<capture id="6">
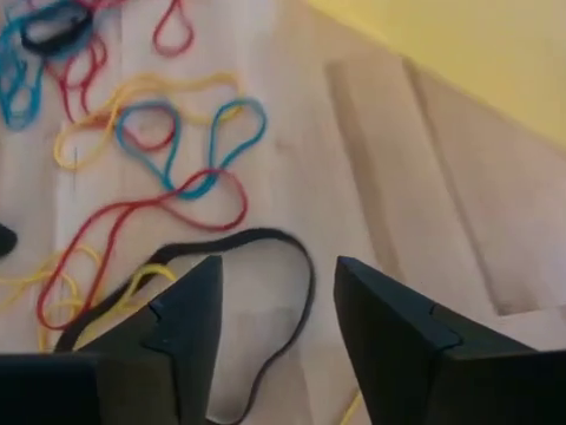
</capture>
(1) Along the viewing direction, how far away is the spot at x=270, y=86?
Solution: It's roughly 233 millimetres from the lens.
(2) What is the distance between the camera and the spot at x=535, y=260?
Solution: About 180 millimetres.
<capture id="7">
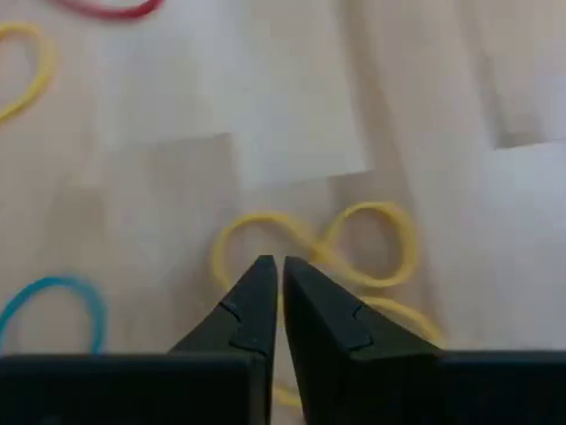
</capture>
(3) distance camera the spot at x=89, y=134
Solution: Roughly 122 millimetres from the viewpoint.
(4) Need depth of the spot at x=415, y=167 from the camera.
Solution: 131 millimetres from the camera.
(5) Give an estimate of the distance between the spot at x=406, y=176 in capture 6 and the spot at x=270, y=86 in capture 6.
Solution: That's roughly 96 millimetres.
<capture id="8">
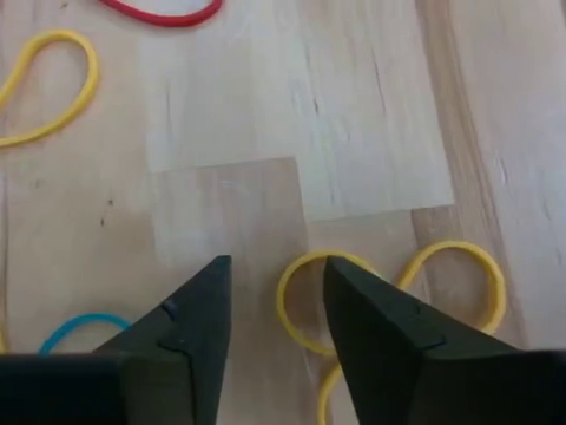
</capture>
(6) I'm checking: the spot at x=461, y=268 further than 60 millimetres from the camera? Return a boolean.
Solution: True
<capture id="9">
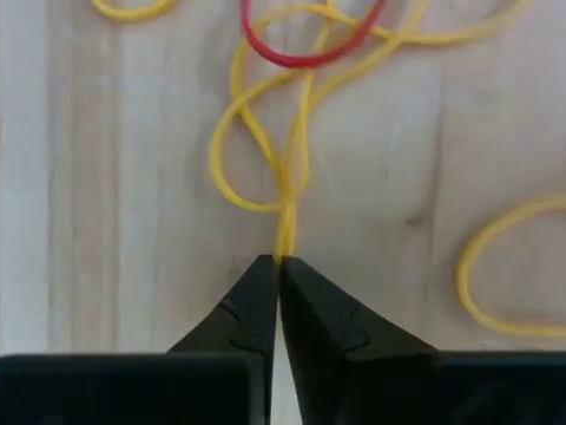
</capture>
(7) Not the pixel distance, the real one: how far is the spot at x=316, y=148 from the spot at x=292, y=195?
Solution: I'd say 13 millimetres.
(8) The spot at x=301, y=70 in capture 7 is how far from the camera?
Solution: The depth is 132 millimetres.
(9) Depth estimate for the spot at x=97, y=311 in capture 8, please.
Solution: Its depth is about 104 millimetres.
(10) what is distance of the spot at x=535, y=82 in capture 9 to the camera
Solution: The camera is 86 millimetres from the spot at x=535, y=82 in capture 9.
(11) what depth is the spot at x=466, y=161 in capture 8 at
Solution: Depth: 115 millimetres.
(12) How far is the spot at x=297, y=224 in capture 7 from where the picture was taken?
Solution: That's 125 millimetres.
